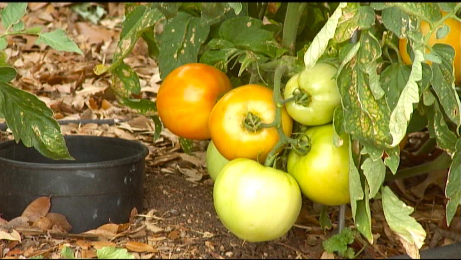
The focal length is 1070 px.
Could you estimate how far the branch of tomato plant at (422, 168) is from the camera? 1.105 m.
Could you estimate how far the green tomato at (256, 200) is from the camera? 0.924 m.
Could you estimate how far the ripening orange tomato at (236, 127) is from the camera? 0.952 m.
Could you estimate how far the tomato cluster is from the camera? 0.951 m.
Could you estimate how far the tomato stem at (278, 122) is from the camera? 0.937 m.
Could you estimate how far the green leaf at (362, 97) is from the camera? 0.884 m.
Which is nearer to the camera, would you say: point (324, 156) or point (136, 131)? Point (324, 156).
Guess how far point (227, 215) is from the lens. 0.940 m.
